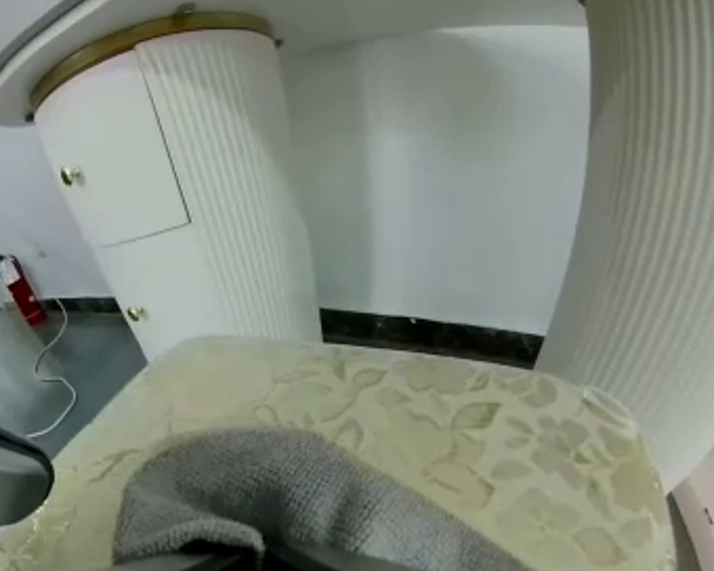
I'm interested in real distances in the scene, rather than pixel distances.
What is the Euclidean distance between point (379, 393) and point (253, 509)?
Roughly 8.9 centimetres.
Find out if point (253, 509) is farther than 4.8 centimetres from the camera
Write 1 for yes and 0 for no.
1
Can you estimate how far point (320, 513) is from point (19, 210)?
Approximately 203.0 centimetres.
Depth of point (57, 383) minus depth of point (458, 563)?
Approximately 70.2 centimetres.
